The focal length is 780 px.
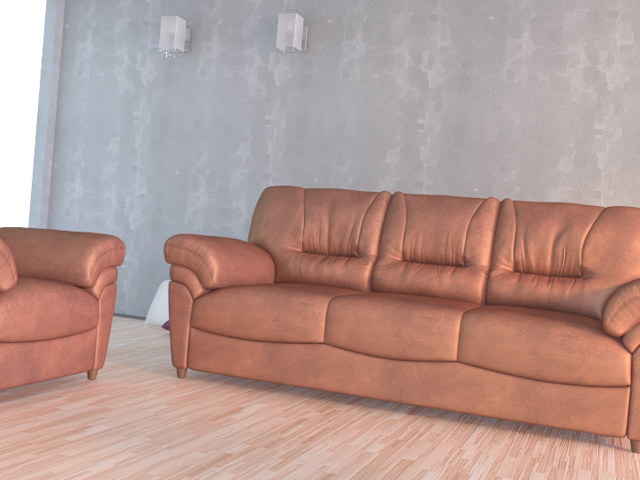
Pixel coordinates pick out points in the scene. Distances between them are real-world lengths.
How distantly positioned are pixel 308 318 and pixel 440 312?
0.55m

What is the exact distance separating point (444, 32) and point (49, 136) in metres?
3.00

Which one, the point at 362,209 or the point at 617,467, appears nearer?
the point at 617,467

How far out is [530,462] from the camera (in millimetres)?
2612

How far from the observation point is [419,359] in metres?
3.13

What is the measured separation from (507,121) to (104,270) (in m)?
2.65

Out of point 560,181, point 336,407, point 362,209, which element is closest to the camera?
point 336,407

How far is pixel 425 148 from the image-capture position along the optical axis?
194 inches

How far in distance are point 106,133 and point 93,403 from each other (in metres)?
3.25

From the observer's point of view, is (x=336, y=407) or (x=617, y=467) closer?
(x=617, y=467)

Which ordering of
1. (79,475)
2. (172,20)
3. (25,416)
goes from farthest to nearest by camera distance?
1. (172,20)
2. (25,416)
3. (79,475)

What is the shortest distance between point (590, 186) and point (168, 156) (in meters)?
2.84

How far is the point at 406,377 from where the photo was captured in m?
3.15

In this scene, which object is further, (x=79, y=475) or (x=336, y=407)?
(x=336, y=407)

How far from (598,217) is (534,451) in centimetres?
136

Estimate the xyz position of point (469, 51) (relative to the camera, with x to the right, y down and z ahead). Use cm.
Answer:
(92, -116, 486)

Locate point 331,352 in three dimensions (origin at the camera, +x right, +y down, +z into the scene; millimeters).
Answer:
(50, 469, 3269)

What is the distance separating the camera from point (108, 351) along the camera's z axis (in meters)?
4.10

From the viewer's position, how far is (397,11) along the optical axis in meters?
5.02

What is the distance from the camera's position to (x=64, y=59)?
5.91 metres

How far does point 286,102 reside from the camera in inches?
207

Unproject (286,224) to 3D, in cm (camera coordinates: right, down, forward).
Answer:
(-17, -8, 412)

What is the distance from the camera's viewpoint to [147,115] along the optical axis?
564 cm
